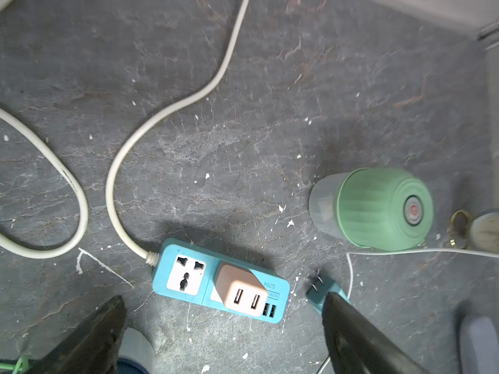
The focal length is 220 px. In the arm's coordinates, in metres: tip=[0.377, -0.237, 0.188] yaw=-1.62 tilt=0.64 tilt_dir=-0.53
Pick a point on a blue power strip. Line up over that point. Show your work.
Blue power strip: pixel (174, 248)
Spot straight below the gripper: (181, 249)
Error right in the image ≈ -0.007 m
Error up in the image ≈ 0.001 m
Image right, in the arm's axes = (cos(yaw), sin(yaw)) = (cos(-1.62), sin(-1.62)) = (-0.049, -0.999)
Image up, in the arm's axes = (-sin(yaw), cos(yaw)) = (0.999, -0.049)
Move = error right × image right + error up × image up = -0.007 × (-0.049, -0.999) + 0.001 × (0.999, -0.049) = (0.001, 0.007) m
Target = tip + move = (0.377, -0.237) + (0.001, 0.007) = (0.378, -0.230) m
Length of the move = √(0.001² + 0.007²) = 0.007 m
Already lined up (within 0.02 m)? 0.007 < 0.02, so yes
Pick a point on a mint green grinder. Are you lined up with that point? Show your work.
Mint green grinder: pixel (371, 206)
Spot straight below the gripper: (181, 249)
Error right in the image ≈ 0.183 m
Error up in the image ≈ 0.040 m
Image right, in the arm's axes = (cos(yaw), sin(yaw)) = (cos(-1.62), sin(-1.62)) = (-0.049, -0.999)
Image up, in the arm's axes = (-sin(yaw), cos(yaw)) = (0.999, -0.049)
Move = error right × image right + error up × image up = 0.183 × (-0.049, -0.999) + 0.040 × (0.999, -0.049) = (0.031, -0.185) m
Target = tip + move = (0.377, -0.237) + (0.031, -0.185) = (0.408, -0.422) m
Length of the move = √(0.031² + (-0.185)²) = 0.188 m
Lined up (within 0.02 m)? 0.188 ≥ 0.02, so no
